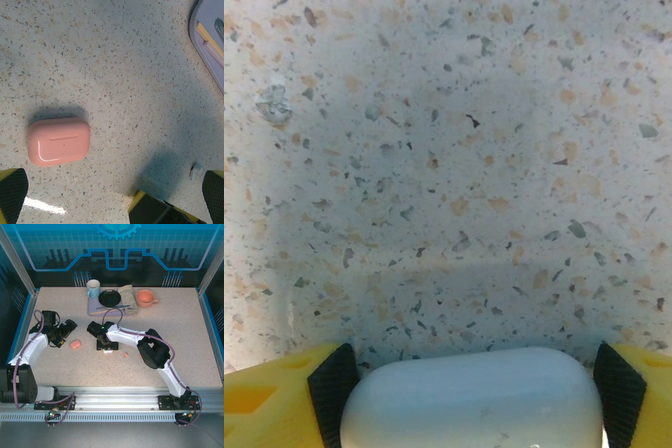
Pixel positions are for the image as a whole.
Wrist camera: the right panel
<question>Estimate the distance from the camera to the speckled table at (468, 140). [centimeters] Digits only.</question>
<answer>8.0</answer>
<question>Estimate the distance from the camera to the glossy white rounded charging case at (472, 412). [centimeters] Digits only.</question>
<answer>7.6</answer>
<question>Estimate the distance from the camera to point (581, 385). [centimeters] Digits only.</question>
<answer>7.9</answer>
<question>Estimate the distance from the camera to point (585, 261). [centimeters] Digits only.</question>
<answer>8.6</answer>
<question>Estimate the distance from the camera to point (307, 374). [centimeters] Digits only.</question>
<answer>7.4</answer>
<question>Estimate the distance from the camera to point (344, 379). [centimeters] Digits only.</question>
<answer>8.7</answer>
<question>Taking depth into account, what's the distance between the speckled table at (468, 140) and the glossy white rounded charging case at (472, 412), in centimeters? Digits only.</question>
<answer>5.8</answer>
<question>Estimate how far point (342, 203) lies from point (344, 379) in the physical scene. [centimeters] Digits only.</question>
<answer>4.2</answer>
